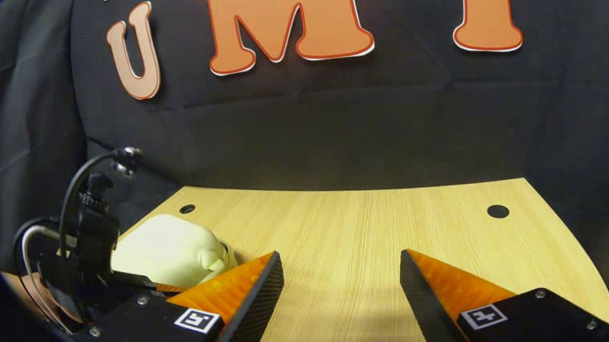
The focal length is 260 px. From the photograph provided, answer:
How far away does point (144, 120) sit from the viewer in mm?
615

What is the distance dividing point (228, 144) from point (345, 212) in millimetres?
320

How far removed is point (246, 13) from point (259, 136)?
0.294m

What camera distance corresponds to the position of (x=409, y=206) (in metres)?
0.491

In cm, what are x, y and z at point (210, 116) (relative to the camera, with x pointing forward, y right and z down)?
(55.1, -21.9, -13.7)

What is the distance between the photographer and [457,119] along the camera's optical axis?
1.374 feet

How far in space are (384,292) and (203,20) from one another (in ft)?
2.080

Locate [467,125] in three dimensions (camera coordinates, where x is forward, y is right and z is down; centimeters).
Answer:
(42.1, 31.5, -9.4)

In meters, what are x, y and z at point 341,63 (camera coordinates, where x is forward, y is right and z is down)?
(0.406, 0.060, -0.211)

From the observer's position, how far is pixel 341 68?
413mm

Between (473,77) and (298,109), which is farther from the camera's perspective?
(298,109)

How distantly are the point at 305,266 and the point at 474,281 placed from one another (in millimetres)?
350

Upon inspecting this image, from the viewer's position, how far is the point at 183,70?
493 mm

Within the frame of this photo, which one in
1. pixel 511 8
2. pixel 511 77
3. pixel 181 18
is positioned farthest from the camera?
pixel 181 18

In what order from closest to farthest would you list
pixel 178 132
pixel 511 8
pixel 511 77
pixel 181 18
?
1. pixel 511 8
2. pixel 511 77
3. pixel 181 18
4. pixel 178 132

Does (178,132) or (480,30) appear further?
(178,132)

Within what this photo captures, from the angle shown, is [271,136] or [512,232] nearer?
[512,232]

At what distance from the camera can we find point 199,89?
51.3 centimetres

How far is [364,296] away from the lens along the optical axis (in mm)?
331

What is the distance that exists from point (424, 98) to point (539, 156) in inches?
13.40

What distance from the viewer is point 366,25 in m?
0.348

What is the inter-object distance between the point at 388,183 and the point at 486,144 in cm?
23.7

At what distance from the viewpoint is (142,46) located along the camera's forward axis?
469 mm
